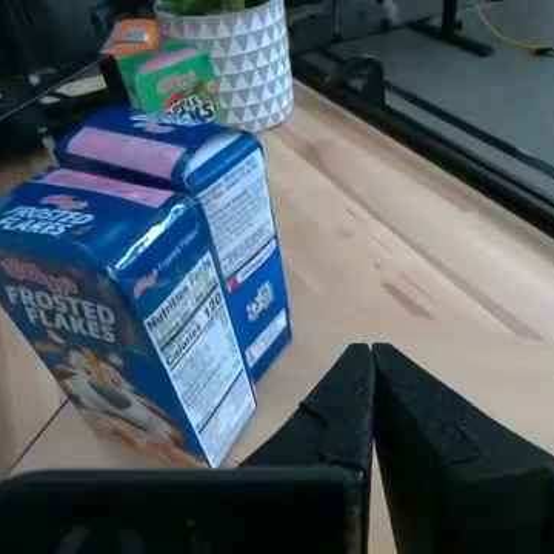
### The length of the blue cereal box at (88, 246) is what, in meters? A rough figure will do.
Somewhere around 0.14 meters.

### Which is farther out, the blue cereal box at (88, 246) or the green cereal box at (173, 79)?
The green cereal box is farther.

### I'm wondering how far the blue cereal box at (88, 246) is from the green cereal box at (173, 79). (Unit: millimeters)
I get 306 millimeters.

